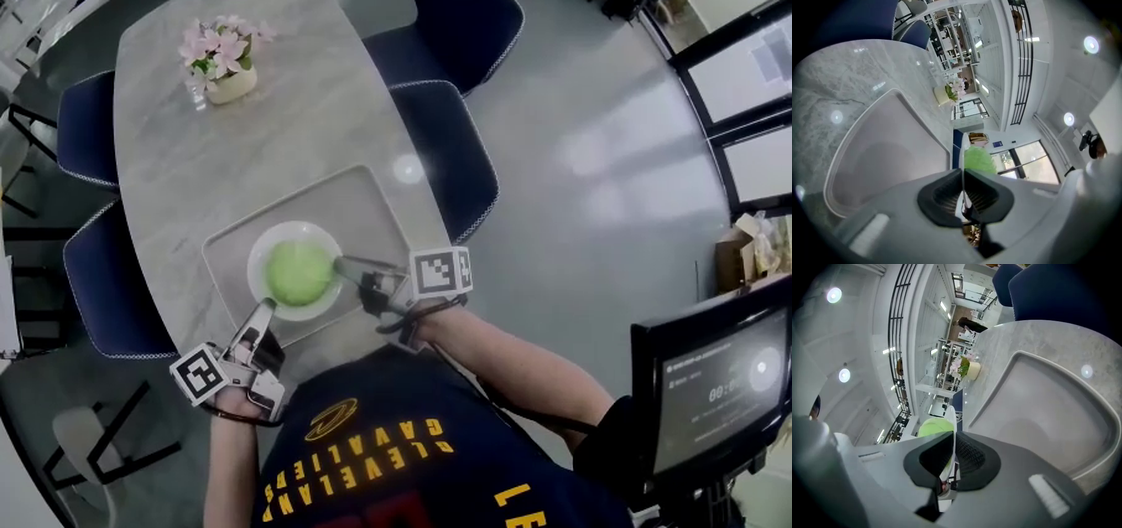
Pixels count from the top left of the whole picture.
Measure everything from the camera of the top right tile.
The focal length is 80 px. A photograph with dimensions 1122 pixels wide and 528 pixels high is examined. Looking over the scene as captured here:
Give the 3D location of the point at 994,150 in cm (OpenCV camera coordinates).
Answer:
(170.3, 95.8, 366.7)

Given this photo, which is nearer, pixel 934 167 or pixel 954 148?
pixel 934 167

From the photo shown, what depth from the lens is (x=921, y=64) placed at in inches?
13.78

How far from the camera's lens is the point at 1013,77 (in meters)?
2.112

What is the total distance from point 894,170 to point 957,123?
4.753 meters

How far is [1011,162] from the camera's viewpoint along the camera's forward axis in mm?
3300

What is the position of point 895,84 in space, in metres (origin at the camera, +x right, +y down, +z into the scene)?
(-0.199, -0.144, 0.177)

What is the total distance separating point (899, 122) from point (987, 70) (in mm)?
5168

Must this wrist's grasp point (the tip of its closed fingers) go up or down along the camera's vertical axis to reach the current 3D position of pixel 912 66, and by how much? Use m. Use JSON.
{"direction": "up", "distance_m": 0.350}

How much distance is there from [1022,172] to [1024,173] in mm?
140

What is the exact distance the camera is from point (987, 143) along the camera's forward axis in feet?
12.939

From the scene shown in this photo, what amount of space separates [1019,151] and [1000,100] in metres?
2.784

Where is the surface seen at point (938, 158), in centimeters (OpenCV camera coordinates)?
(-9.6, 12.1, 32.1)

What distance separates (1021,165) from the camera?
301.8 cm

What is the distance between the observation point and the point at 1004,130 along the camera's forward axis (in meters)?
4.178

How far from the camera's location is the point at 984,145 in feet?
12.481

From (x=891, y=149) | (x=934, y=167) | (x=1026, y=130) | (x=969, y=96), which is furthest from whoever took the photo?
(x=969, y=96)

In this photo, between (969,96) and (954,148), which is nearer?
(954,148)

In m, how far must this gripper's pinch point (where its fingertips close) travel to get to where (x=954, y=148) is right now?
0.544

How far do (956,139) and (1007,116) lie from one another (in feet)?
11.307

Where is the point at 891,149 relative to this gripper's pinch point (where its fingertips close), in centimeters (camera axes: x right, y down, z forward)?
(-15.8, -1.2, 2.7)

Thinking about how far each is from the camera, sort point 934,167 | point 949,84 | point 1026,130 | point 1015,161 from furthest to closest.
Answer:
point 1026,130
point 1015,161
point 949,84
point 934,167

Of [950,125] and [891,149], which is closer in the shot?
[891,149]

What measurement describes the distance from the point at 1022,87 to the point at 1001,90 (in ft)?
3.287

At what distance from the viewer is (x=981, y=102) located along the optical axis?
5.973 metres

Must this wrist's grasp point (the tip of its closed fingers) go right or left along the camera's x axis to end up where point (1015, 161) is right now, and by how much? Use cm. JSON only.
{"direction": "right", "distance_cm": 274.6}

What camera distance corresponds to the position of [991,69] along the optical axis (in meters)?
3.197
